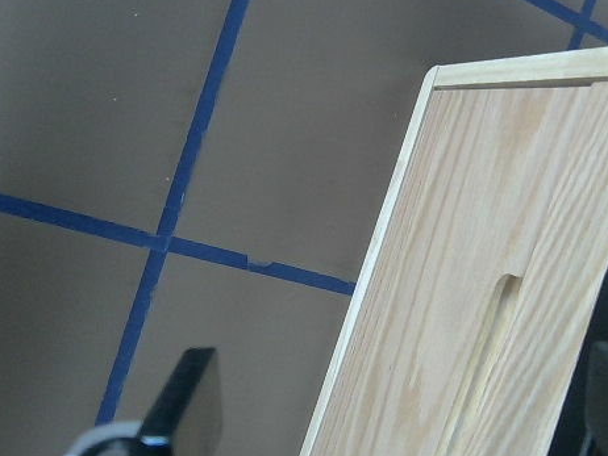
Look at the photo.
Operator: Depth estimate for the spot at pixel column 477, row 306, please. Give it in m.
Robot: 0.294m.
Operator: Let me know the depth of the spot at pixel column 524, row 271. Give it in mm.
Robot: 269mm.
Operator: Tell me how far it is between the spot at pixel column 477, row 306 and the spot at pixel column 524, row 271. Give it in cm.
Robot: 3.5cm.
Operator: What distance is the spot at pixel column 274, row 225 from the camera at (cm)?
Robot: 40.0cm.
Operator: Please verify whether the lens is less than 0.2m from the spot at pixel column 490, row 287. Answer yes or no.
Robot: No.
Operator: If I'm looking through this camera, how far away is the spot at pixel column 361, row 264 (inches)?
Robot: 16.7in.
